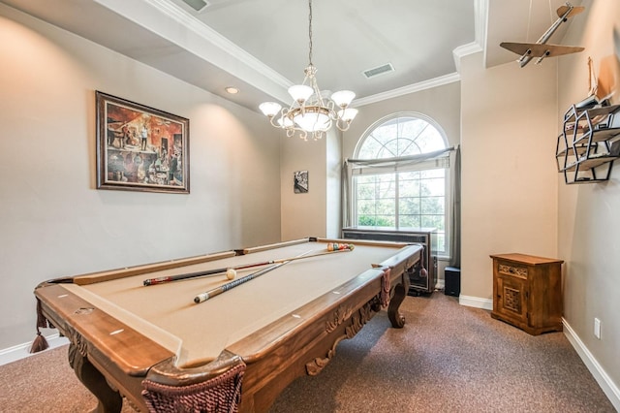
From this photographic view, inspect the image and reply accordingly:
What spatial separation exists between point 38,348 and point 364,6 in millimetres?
3338

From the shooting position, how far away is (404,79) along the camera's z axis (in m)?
3.86

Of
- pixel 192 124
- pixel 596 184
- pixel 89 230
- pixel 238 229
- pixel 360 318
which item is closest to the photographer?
pixel 360 318

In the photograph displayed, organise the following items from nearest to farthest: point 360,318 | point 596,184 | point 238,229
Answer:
1. point 360,318
2. point 596,184
3. point 238,229

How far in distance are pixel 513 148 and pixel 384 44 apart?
6.02 feet

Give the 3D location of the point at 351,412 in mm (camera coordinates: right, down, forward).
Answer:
(236, 1182, 1533)

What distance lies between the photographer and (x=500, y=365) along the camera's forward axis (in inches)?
77.1

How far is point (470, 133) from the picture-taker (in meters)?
3.12

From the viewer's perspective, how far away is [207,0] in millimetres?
2389

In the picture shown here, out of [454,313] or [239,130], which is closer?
[454,313]

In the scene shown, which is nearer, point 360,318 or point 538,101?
point 360,318

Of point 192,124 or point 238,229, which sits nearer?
point 192,124

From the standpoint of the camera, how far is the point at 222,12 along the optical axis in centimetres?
254

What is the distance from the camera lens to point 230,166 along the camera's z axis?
3893 mm

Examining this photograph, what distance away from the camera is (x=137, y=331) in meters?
0.88

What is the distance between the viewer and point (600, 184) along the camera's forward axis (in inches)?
71.8

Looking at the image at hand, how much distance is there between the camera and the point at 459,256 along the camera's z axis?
11.7 ft

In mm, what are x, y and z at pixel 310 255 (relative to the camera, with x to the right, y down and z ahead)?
(4, 433, 2365)

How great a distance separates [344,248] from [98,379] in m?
1.94

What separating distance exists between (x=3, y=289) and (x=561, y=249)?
487 centimetres

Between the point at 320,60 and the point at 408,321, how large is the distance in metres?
3.22

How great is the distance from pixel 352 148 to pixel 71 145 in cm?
372

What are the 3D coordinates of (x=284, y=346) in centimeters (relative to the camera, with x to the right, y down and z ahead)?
(-8, 45, 86)
